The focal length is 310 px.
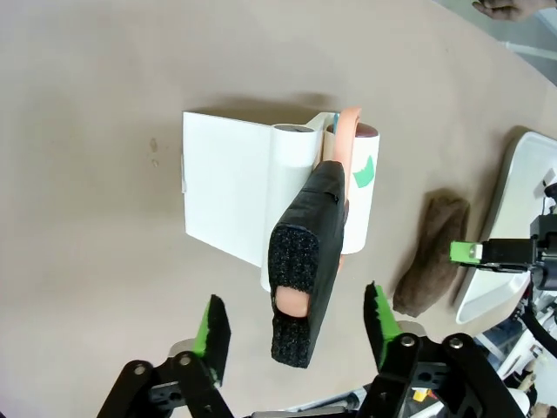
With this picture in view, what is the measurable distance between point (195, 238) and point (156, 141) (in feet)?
0.283

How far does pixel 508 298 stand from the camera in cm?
59.7

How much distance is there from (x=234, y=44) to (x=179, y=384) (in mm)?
222

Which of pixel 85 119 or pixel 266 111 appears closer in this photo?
pixel 85 119

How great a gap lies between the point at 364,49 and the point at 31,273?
36.4 centimetres

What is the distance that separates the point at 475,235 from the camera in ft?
1.465

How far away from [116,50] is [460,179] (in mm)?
408

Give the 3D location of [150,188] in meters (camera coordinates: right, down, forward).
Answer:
(-0.107, -0.029, 0.235)

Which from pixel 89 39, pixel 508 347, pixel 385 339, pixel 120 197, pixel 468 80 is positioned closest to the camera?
pixel 385 339

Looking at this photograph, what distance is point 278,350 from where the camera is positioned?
12.2cm

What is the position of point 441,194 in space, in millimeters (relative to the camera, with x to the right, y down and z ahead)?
(201, -39, 367)

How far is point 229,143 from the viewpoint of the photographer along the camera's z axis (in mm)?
205

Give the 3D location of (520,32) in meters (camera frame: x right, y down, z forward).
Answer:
(1.343, -1.100, 1.178)

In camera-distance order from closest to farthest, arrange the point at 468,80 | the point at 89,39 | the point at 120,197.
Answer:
the point at 89,39, the point at 120,197, the point at 468,80

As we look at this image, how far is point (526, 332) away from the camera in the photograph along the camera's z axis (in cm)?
149.7

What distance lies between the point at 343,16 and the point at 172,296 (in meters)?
0.301

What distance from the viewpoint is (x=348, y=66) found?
0.815 feet

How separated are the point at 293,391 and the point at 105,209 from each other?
388 millimetres

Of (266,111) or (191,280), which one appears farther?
(191,280)

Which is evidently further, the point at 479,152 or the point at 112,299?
the point at 479,152

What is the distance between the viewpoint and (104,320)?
271mm

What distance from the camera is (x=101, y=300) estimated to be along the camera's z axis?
10.26 inches

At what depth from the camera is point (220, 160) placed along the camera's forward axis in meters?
0.214
